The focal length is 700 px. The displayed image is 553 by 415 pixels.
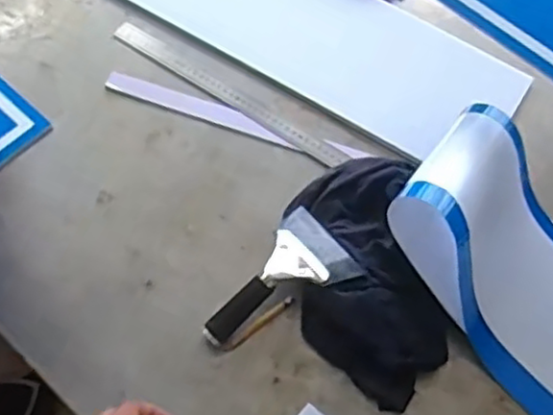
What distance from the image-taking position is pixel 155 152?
35.06 inches

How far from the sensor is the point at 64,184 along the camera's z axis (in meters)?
0.876

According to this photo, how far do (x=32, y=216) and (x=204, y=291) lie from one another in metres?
0.232

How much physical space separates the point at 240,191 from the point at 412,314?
0.259m

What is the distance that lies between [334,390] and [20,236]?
41.2 centimetres

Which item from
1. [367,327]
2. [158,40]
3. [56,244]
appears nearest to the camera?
[367,327]

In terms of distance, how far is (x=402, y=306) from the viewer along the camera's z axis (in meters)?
0.758

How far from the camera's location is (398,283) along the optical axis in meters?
0.765

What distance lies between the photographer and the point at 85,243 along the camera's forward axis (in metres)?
0.850

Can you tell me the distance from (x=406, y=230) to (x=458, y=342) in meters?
0.145

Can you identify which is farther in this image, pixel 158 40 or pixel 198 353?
pixel 158 40

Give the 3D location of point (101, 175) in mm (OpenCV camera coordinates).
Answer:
(-214, -39, 878)

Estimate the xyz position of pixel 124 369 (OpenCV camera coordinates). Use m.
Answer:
(-0.165, 0.176, 0.776)

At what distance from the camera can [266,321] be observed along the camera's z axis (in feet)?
2.616

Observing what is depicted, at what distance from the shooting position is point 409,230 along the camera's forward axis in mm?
720

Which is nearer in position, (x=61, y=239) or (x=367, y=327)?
(x=367, y=327)

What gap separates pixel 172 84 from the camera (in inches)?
37.19

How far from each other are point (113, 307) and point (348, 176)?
30.8cm

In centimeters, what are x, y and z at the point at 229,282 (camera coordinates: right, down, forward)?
(-5.3, 8.7, 81.8)

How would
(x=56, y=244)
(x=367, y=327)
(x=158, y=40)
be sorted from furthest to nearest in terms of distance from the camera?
(x=158, y=40), (x=56, y=244), (x=367, y=327)

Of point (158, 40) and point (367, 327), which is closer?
point (367, 327)

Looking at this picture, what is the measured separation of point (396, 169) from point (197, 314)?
28.4cm

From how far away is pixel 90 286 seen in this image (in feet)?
2.708
